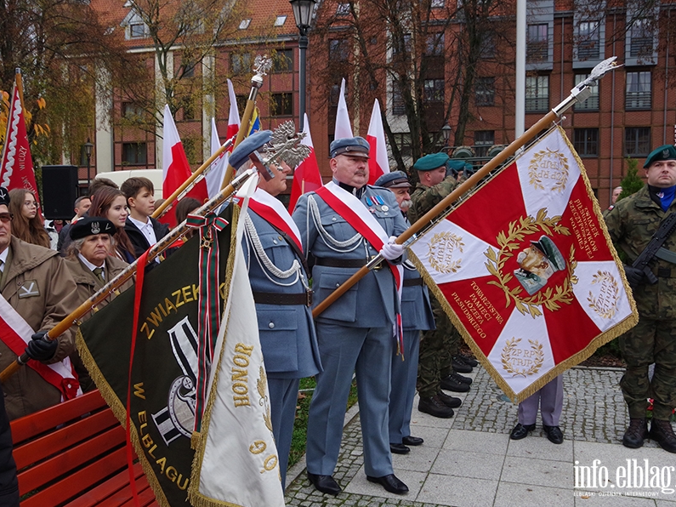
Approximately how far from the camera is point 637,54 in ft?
104

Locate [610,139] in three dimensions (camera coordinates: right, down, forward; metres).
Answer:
(13.76, -5.72, 34.01)

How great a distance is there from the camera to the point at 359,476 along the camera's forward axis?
431 cm

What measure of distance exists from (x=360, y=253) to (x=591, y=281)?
1467mm

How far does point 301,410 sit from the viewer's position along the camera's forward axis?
5.92 meters

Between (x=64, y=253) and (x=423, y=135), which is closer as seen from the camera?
(x=64, y=253)

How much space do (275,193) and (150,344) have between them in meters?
1.13

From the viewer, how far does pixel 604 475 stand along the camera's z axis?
4361mm

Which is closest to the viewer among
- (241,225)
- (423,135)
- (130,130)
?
(241,225)

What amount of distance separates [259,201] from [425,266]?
1.41 meters

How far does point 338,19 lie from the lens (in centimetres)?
2199

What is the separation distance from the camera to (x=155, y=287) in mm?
2762

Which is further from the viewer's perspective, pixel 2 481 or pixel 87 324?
pixel 87 324

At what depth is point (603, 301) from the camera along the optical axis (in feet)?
14.0

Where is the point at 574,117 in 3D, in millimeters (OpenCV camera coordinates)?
(12023, -6901, 34291)

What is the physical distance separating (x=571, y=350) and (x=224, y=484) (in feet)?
8.57

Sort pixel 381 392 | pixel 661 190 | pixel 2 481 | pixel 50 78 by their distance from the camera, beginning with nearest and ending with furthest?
pixel 2 481 < pixel 381 392 < pixel 661 190 < pixel 50 78

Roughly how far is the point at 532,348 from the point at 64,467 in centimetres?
283

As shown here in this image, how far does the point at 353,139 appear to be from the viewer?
4339 millimetres

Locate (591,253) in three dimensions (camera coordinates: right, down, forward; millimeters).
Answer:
(1592, 3, 4237)

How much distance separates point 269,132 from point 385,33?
2010 cm

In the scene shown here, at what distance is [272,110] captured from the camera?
102 ft

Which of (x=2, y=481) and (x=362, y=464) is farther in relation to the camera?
(x=362, y=464)
